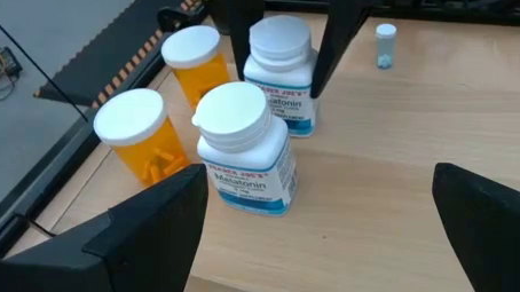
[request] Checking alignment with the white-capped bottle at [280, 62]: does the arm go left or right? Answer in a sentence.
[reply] With respect to the fingers, the white-capped bottle at [280, 62] is located on the left.
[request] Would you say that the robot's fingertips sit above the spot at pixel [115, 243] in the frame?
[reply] Yep.
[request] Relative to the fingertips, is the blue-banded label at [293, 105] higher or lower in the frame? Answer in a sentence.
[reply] In the frame, the blue-banded label at [293, 105] appears higher than the fingertips.
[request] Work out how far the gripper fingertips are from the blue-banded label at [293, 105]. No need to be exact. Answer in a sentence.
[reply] The gap from the gripper tips to the blue-banded label at [293, 105] is around 16 centimeters.
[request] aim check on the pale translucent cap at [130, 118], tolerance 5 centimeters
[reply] Nope.
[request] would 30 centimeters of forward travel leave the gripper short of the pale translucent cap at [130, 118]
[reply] Nope.
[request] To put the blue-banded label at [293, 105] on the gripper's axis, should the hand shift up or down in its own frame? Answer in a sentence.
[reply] To aim directly at the blue-banded label at [293, 105], the end effector must shift, in its own frame, down.
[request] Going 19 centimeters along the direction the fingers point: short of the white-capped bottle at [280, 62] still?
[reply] Nope.
